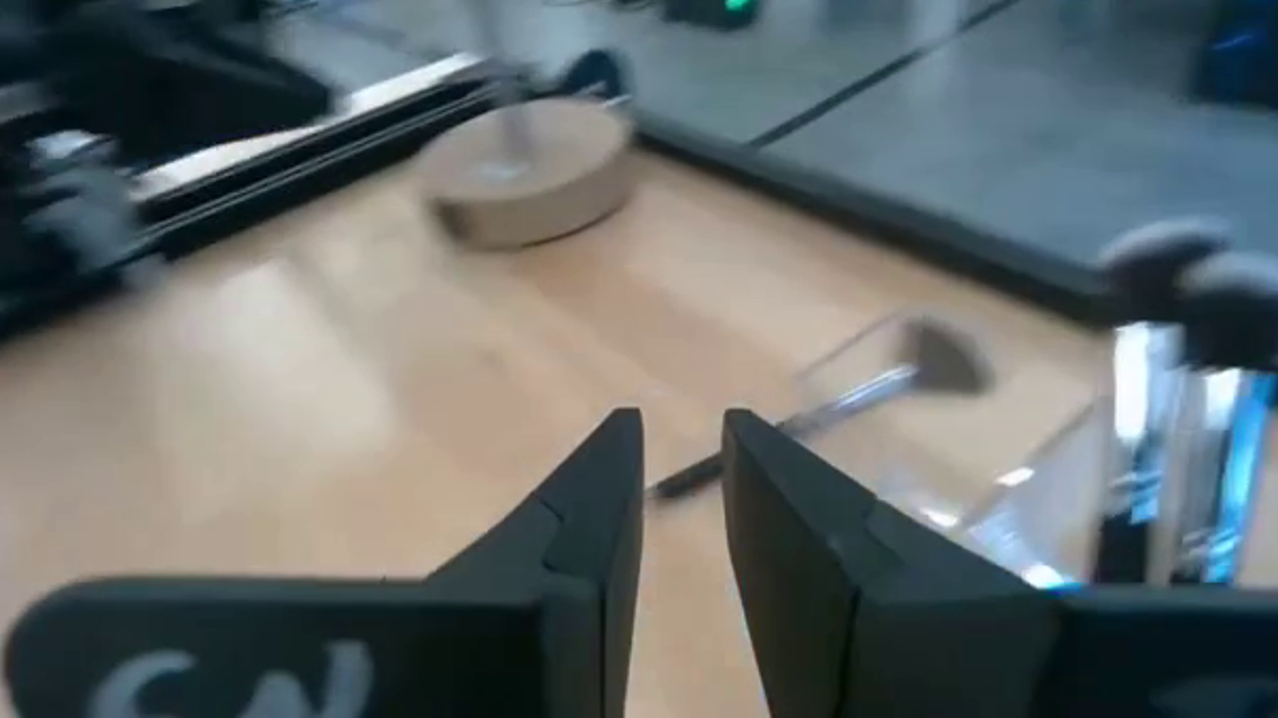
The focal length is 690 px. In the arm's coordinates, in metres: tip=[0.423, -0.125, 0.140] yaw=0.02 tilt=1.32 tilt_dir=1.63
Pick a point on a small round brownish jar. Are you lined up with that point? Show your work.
Small round brownish jar: at (528, 168)
Spot straight below the gripper: below the image
Offset right in the image ≈ -0.079 m
Offset up in the image ≈ 0.322 m
Image right, in the arm's axes = (cos(yaw), sin(yaw)) = (cos(0.02), sin(0.02)) = (1.000, 0.020)
Image up, in the arm's axes = (-sin(yaw), cos(yaw)) = (-0.020, 1.000)
Move = offset right × image right + offset up × image up = -0.079 × (1.000, 0.020) + 0.322 × (-0.020, 1.000) = (-0.085, 0.320) m
Goal = tip + move = (0.423, -0.125) + (-0.085, 0.320) = (0.338, 0.195) m
Distance to move = √((-0.085)² + 0.320²) = 0.331 m
Lined up (within 0.02 m)? 0.331 ≥ 0.02, so no
